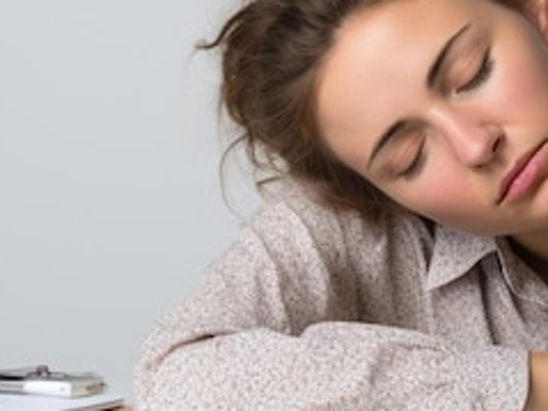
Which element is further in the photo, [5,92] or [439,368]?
[5,92]

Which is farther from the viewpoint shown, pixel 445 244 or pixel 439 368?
pixel 445 244

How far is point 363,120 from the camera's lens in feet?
4.96

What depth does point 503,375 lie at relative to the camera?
50.4 inches

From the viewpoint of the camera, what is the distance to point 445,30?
1490 mm

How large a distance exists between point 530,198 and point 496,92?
0.10m

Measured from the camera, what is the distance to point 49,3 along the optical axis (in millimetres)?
3357

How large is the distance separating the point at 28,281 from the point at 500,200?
6.73 ft

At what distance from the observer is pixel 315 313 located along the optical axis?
5.25 ft

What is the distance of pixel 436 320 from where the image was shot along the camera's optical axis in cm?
168

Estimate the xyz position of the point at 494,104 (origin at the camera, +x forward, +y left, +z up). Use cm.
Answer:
(146, -19, 9)

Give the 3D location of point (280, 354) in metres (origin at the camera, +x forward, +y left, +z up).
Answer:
(1.32, -0.01, -0.11)

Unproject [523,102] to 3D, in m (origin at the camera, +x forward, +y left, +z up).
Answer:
(1.46, -0.21, 0.09)

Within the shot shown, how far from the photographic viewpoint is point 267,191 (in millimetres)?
1783

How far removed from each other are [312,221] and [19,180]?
1816 mm

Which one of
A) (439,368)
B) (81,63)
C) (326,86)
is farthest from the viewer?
(81,63)

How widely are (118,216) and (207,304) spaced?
1872 mm

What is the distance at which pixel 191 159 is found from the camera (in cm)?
329

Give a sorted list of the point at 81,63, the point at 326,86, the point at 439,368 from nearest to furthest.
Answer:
1. the point at 439,368
2. the point at 326,86
3. the point at 81,63

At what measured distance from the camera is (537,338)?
5.39 feet

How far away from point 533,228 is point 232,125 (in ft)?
1.67

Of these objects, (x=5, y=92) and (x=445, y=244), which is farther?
(x=5, y=92)

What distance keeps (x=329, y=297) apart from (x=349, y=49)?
235mm
